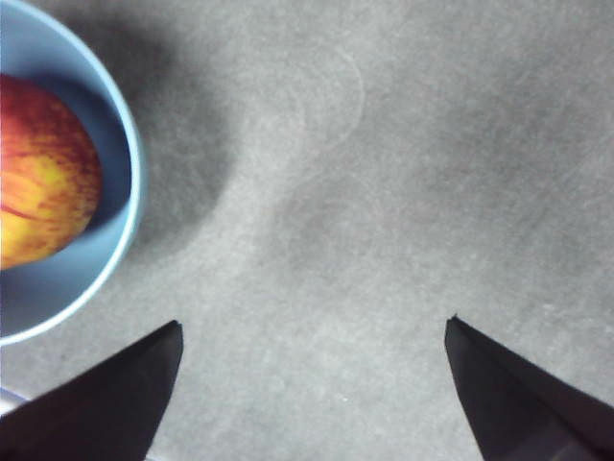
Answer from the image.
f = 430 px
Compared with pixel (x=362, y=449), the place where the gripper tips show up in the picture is higher.
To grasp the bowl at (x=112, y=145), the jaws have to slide left.
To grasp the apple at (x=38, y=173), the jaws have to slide left.
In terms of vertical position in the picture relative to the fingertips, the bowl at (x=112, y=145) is further up.
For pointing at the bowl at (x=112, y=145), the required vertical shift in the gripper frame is up.
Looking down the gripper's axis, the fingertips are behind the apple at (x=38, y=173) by 3.4 cm.
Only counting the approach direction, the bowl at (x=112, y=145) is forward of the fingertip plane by 9.0 cm.
